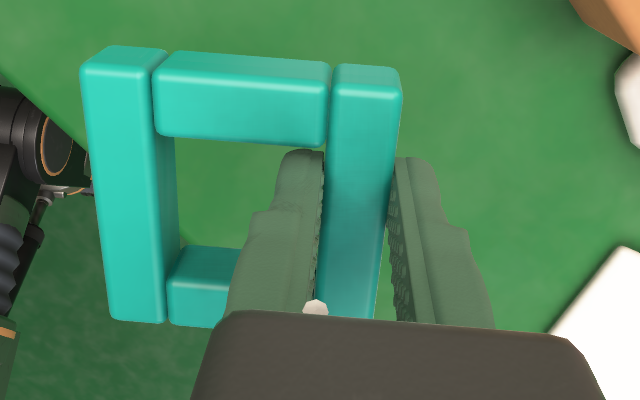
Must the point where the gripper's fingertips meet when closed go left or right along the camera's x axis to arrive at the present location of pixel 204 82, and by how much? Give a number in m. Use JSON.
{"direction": "left", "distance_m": 0.038}

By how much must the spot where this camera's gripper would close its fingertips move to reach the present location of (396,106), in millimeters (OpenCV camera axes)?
(8, -17, -24)

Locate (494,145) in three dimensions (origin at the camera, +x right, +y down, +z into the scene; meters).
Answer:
(0.106, -0.033, 0.364)

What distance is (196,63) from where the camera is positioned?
15.0cm

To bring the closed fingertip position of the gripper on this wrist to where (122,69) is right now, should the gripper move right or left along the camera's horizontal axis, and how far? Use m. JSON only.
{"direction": "left", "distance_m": 0.058}

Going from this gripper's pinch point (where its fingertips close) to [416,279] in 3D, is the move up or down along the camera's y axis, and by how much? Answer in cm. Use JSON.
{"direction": "down", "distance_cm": 2.0}

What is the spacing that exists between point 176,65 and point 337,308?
0.265ft

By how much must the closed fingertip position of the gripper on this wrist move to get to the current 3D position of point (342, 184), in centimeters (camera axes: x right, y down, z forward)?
(-0.4, 0.2, -1.4)

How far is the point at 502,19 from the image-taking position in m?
0.329

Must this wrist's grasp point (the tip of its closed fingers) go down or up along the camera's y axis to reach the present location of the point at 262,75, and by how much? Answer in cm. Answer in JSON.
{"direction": "up", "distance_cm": 2.5}

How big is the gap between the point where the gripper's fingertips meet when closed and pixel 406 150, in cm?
20.6

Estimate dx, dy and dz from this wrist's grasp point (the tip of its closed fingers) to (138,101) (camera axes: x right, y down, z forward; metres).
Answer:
(-0.055, -0.019, -0.021)

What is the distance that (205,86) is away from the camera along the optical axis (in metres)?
0.144

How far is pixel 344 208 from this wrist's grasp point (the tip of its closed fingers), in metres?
0.014

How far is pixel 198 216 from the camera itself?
39.8cm

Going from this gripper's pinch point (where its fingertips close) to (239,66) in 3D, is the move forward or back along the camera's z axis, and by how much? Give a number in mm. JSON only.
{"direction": "back", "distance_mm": 18}

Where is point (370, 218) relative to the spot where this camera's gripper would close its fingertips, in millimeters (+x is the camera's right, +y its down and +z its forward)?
(3, 10, -9)

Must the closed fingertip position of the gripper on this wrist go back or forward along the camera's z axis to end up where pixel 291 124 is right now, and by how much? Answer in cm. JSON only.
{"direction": "back", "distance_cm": 2.1}

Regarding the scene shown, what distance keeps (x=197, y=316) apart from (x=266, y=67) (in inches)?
3.03

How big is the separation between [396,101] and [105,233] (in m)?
0.088
